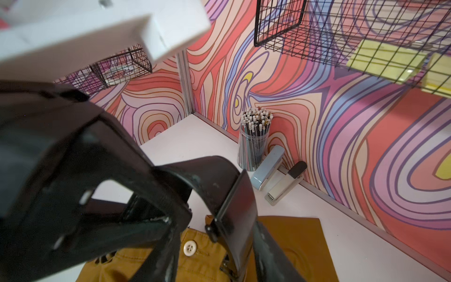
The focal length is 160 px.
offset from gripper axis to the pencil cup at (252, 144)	right by 9.7 cm / down by 12.3 cm
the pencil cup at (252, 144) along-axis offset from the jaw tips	33.9 cm
